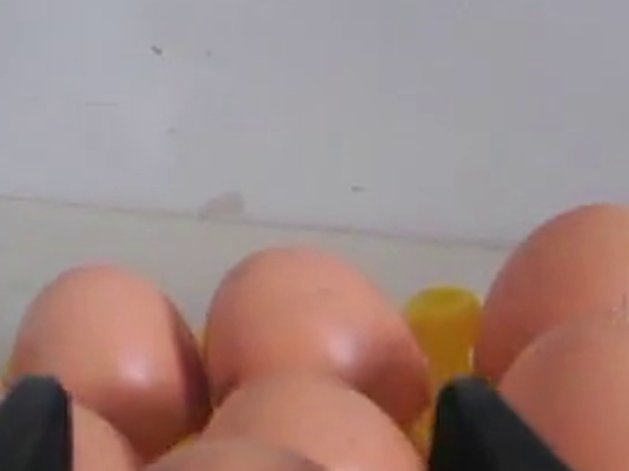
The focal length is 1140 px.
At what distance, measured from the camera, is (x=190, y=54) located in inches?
15.25

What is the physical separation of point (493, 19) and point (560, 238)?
0.353ft

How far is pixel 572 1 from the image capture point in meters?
0.316

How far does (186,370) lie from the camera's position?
0.755 feet

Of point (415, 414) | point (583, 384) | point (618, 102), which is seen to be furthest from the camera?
point (618, 102)

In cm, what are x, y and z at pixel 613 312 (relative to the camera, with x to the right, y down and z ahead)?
(5.8, 1.5, 22.5)

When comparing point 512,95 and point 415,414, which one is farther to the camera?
point 512,95

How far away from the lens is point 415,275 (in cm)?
36.0

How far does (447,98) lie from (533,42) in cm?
3.4

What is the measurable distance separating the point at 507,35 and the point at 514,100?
0.020m

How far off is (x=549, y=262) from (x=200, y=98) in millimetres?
188

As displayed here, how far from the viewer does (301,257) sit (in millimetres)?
241

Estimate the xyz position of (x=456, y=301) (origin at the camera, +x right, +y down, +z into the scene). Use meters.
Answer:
(0.034, 0.015, 0.273)

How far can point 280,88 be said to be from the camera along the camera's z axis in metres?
0.376

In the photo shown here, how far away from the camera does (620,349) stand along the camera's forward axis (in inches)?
7.51

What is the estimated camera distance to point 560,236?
242 millimetres

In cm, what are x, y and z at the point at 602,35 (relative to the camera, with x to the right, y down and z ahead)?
(7.9, -5.5, 31.7)

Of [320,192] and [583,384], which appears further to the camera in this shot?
[320,192]

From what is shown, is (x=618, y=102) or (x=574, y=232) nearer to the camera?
(x=574, y=232)

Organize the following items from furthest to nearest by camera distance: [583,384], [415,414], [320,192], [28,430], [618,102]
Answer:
1. [320,192]
2. [618,102]
3. [415,414]
4. [583,384]
5. [28,430]

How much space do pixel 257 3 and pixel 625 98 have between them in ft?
0.389

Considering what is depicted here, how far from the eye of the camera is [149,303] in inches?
9.25

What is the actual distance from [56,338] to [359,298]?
0.061 metres
